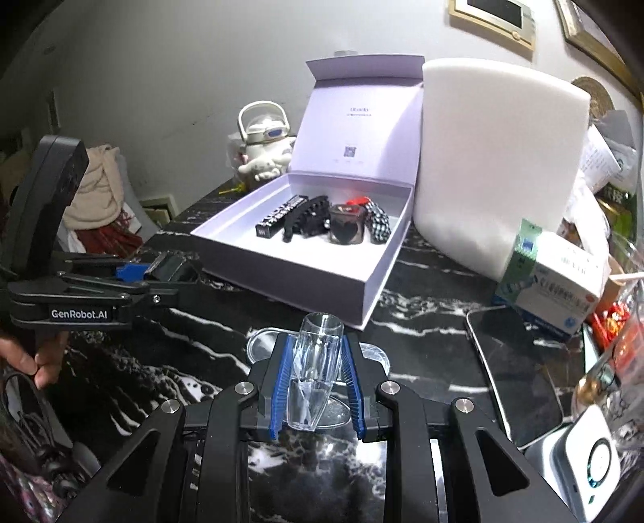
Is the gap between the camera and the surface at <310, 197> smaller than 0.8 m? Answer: yes
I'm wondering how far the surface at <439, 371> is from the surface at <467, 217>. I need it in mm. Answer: roughly 182 mm
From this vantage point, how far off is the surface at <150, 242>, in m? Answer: I'd say 0.395 m.
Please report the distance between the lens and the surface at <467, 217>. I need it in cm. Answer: I'd say 25.1 cm.
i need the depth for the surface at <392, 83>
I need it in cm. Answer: 32.9 cm, roughly.
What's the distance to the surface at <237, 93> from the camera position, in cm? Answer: It's about 56.5 cm away.
